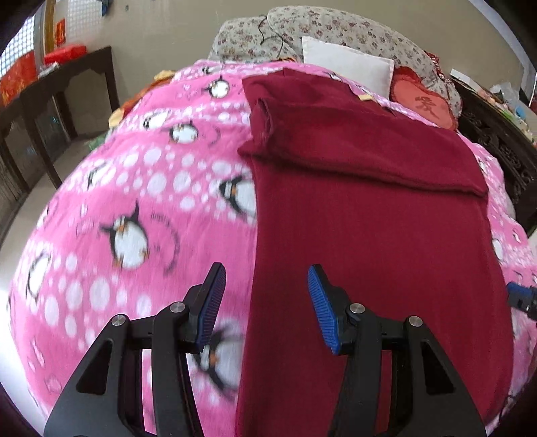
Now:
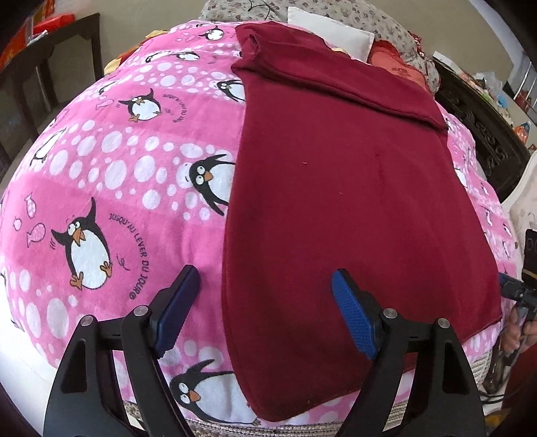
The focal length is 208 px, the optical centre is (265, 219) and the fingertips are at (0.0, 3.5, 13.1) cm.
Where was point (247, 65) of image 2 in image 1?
[258, 151]
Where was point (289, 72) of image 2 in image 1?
[311, 157]
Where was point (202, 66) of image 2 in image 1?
[201, 152]
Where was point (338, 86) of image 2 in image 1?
[373, 167]
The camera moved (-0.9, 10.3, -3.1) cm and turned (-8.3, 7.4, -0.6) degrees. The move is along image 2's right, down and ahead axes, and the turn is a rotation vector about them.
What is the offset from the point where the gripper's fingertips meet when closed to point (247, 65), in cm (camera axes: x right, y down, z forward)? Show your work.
Same point in image 1: (258, 151)
Lens distortion: too large to triangulate
Estimated depth: about 21.0 cm
Right of the camera: about -2.2 cm
Down from the camera: about -19.7 cm
Offset = (right, down, depth) - fingertips = (-2.2, -19.7, 21.0) - (0.0, 3.5, 13.1) = (-2.2, -23.2, 7.9) cm
Would the fingertips close on that exact spot? no
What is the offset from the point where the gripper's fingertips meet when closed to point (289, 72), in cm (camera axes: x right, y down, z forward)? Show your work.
Same point in image 1: (311, 157)
Lens distortion: too large to triangulate
Estimated depth: about 22.1 cm
Right of the camera: about 3.2 cm
Down from the camera: about -19.2 cm
Offset = (right, down, depth) - fingertips = (3.2, -19.2, 22.1) - (0.0, 3.5, 13.1) = (3.2, -22.7, 9.0) cm
Would the fingertips close on that exact spot? no
